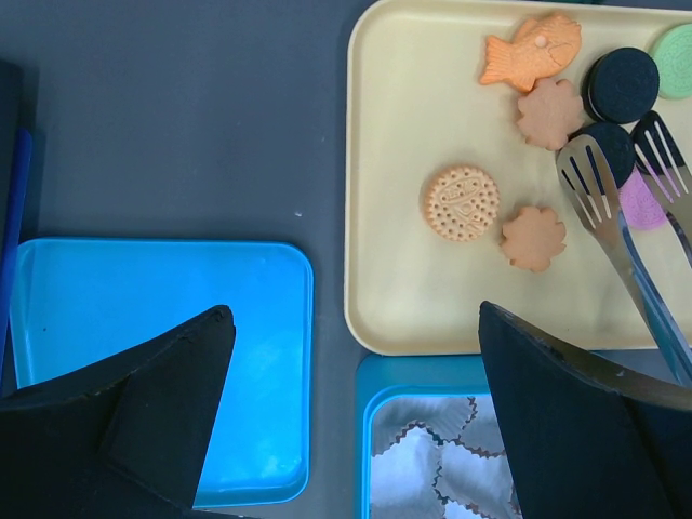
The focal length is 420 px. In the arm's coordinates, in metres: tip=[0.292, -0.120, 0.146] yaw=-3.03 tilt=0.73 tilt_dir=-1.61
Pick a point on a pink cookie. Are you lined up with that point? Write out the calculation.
Pink cookie: pixel (642, 211)
Going straight down, the gripper lands at: (330, 259)
Offset right in the image ≈ 0.213 m
Offset up in the image ≈ 0.030 m
Image right, in the arm's axes = (cos(yaw), sin(yaw)) = (cos(-3.03), sin(-3.03)) = (-0.994, -0.111)
Image up, in the arm's axes = (-sin(yaw), cos(yaw)) = (0.111, -0.994)
Move = offset right × image right + offset up × image up = 0.213 × (-0.994, -0.111) + 0.030 × (0.111, -0.994) = (-0.208, -0.053) m
New position = tip + move = (0.292, -0.120) + (-0.208, -0.053) = (0.084, -0.173) m
Length of the move = √((-0.208)² + (-0.053)²) = 0.215 m
Lined up (within 0.02 m)? 0.215 ≥ 0.02, so no
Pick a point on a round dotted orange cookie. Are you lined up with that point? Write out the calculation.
Round dotted orange cookie: pixel (462, 197)
Going straight down, the gripper lands at: (330, 259)
Offset right in the image ≈ 0.083 m
Offset up in the image ≈ 0.040 m
Image right, in the arm's axes = (cos(yaw), sin(yaw)) = (cos(-3.03), sin(-3.03)) = (-0.994, -0.111)
Image up, in the arm's axes = (-sin(yaw), cos(yaw)) = (0.111, -0.994)
Move = offset right × image right + offset up × image up = 0.083 × (-0.994, -0.111) + 0.040 × (0.111, -0.994) = (-0.078, -0.049) m
New position = tip + move = (0.292, -0.120) + (-0.078, -0.049) = (0.214, -0.169) m
Length of the move = √((-0.078)² + (-0.049)²) = 0.092 m
Lined up (within 0.02 m)? 0.092 ≥ 0.02, so no
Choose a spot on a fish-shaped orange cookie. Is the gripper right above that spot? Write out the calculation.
Fish-shaped orange cookie: pixel (546, 43)
Going straight down, the gripper lands at: (330, 259)
Offset right in the image ≈ 0.130 m
Offset up in the image ≈ 0.130 m
Image right, in the arm's axes = (cos(yaw), sin(yaw)) = (cos(-3.03), sin(-3.03)) = (-0.994, -0.111)
Image up, in the arm's axes = (-sin(yaw), cos(yaw)) = (0.111, -0.994)
Move = offset right × image right + offset up × image up = 0.130 × (-0.994, -0.111) + 0.130 × (0.111, -0.994) = (-0.115, -0.144) m
New position = tip + move = (0.292, -0.120) + (-0.115, -0.144) = (0.177, -0.264) m
Length of the move = √((-0.115)² + (-0.144)²) = 0.184 m
Lined up (within 0.02 m)? 0.184 ≥ 0.02, so no
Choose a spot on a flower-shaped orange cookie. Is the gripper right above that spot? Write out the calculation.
Flower-shaped orange cookie: pixel (551, 110)
Going straight down, the gripper lands at: (330, 259)
Offset right in the image ≈ 0.138 m
Offset up in the image ≈ 0.092 m
Image right, in the arm's axes = (cos(yaw), sin(yaw)) = (cos(-3.03), sin(-3.03)) = (-0.994, -0.111)
Image up, in the arm's axes = (-sin(yaw), cos(yaw)) = (0.111, -0.994)
Move = offset right × image right + offset up × image up = 0.138 × (-0.994, -0.111) + 0.092 × (0.111, -0.994) = (-0.127, -0.107) m
New position = tip + move = (0.292, -0.120) + (-0.127, -0.107) = (0.165, -0.227) m
Length of the move = √((-0.127)² + (-0.107)²) = 0.166 m
Lined up (within 0.02 m)? 0.166 ≥ 0.02, so no
